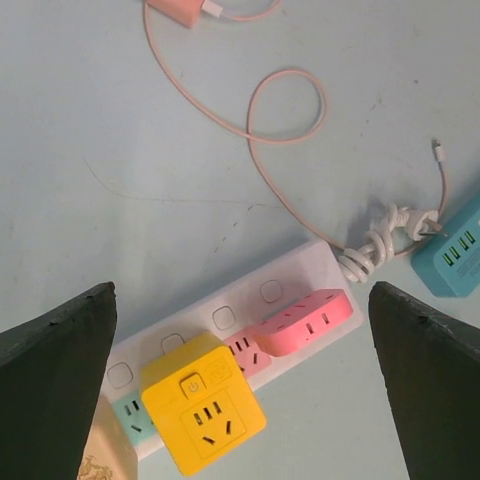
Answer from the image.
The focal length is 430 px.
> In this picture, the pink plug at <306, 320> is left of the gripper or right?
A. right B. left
A
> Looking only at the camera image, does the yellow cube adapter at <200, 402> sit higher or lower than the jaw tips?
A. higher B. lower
B
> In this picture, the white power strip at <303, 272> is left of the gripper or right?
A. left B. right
B
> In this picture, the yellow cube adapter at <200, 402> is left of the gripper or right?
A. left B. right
A
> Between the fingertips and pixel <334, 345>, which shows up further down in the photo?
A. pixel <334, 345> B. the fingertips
A
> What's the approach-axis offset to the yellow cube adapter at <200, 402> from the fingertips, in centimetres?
0.8 cm
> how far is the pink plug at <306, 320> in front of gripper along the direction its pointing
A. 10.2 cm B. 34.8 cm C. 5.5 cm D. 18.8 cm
C
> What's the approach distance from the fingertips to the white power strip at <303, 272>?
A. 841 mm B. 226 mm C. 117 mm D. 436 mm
C
